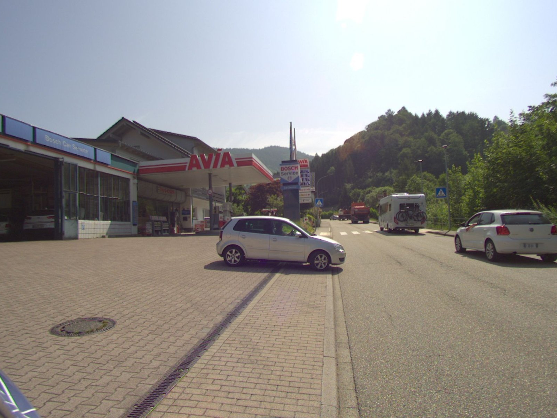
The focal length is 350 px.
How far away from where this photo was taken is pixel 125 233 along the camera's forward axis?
21538mm

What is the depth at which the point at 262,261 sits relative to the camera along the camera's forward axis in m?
9.93

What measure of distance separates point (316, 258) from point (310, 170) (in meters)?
22.0

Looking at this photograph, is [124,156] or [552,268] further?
[124,156]

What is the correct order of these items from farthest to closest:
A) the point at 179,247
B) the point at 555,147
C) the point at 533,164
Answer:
the point at 533,164 > the point at 555,147 > the point at 179,247

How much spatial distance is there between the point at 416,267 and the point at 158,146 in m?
27.4

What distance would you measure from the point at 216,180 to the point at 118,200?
720 cm

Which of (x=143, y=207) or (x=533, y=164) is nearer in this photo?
(x=533, y=164)

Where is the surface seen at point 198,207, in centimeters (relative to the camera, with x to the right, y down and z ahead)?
(-826, -15, 3580)

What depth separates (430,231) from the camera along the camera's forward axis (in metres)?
25.6

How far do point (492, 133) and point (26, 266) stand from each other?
938 inches

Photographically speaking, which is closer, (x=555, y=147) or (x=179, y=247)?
(x=179, y=247)

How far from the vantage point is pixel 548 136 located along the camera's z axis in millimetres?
15895

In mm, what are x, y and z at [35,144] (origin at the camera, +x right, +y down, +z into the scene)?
(-10555, -2742, 14997)

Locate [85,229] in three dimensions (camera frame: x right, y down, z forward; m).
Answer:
(-10.04, 1.04, 18.00)

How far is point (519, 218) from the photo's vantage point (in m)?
8.78

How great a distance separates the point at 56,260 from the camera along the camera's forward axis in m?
9.48

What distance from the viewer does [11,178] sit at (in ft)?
69.8

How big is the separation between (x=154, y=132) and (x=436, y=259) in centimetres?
2952

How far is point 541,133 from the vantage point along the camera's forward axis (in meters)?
19.1

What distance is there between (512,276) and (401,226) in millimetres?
16542

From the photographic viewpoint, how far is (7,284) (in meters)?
6.38

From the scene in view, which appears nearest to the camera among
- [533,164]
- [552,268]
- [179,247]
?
[552,268]
